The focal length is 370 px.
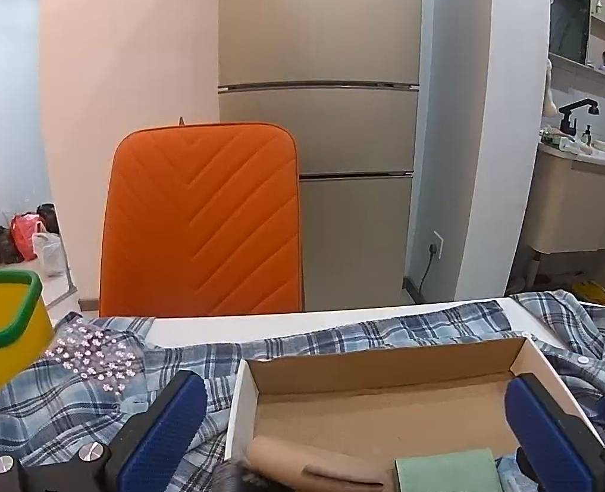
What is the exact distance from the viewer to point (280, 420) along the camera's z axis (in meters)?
0.252

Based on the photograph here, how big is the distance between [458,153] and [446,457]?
1163 mm

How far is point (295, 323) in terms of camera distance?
0.375 m

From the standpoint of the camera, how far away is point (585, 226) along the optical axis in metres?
1.156

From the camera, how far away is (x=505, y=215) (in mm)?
1128

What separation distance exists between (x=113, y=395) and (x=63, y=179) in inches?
59.44

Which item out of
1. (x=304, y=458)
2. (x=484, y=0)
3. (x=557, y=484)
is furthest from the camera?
(x=484, y=0)

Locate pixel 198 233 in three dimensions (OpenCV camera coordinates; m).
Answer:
(-0.164, -0.021, 0.559)

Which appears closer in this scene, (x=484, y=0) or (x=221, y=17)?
(x=221, y=17)

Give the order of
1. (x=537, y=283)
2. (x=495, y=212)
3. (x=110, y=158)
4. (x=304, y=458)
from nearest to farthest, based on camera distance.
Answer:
(x=304, y=458)
(x=495, y=212)
(x=110, y=158)
(x=537, y=283)

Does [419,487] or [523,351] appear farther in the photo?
[523,351]

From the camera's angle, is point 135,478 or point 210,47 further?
point 210,47

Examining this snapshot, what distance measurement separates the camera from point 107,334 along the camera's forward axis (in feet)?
1.049

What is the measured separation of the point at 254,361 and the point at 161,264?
383 millimetres

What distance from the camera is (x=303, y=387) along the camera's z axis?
272 mm

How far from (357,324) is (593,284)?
2107 mm

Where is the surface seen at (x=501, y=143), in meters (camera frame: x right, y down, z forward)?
(0.624, -0.340, 1.016)

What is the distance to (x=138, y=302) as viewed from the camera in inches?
23.60

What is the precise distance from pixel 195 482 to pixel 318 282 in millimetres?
899

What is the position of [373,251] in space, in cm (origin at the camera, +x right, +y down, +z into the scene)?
(21.0, 1.6, 106.6)

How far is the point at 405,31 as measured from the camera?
804mm

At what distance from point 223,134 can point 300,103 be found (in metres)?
0.412

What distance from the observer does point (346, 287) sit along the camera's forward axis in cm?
111.1
